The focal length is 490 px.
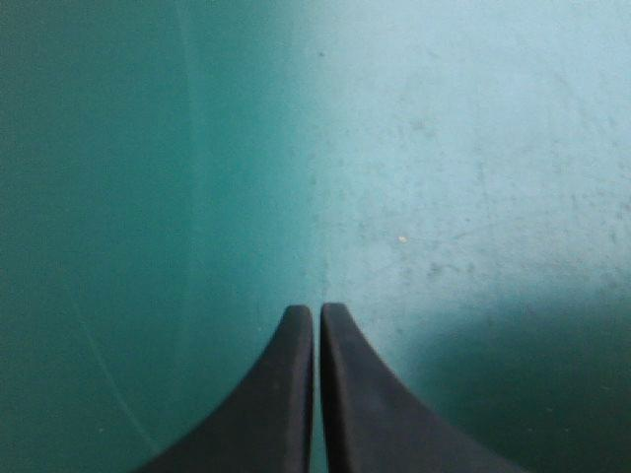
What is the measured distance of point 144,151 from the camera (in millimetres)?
274

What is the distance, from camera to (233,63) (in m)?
0.29

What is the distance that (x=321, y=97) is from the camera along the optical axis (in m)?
0.29

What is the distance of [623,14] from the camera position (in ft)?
1.03

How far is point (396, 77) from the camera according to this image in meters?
0.29

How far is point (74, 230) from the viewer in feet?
0.84

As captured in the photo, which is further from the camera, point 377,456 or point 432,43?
point 432,43

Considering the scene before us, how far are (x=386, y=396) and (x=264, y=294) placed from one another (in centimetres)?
17.3

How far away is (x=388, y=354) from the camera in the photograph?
0.778 ft

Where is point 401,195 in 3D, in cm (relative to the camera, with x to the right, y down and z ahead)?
(4.9, -0.9, 26.7)

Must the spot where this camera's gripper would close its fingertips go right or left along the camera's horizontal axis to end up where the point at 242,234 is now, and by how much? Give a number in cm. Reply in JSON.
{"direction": "left", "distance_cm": 3.8}

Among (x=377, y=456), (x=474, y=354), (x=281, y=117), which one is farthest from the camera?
(x=281, y=117)

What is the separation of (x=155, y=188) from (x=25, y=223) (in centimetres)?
6.8

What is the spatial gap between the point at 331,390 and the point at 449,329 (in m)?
0.17

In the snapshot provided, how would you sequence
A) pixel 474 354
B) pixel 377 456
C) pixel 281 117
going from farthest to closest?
pixel 281 117, pixel 474 354, pixel 377 456

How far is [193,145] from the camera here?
275 mm

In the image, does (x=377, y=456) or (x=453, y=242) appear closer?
(x=377, y=456)

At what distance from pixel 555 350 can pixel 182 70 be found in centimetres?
25.4

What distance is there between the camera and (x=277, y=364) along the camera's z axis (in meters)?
0.09

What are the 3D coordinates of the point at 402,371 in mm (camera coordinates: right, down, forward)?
(44, 76, 235)

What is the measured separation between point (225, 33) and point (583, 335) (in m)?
0.26

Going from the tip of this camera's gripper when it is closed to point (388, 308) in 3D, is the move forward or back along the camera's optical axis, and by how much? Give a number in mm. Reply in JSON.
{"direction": "forward", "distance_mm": 125}

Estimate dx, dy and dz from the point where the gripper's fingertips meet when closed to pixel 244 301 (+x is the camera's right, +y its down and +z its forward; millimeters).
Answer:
(-36, 13, 125)

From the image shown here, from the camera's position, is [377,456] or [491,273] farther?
[491,273]

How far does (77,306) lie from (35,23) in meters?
0.18

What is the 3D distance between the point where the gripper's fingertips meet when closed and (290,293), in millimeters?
128

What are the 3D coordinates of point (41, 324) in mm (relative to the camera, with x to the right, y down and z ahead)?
(-131, 55, 239)
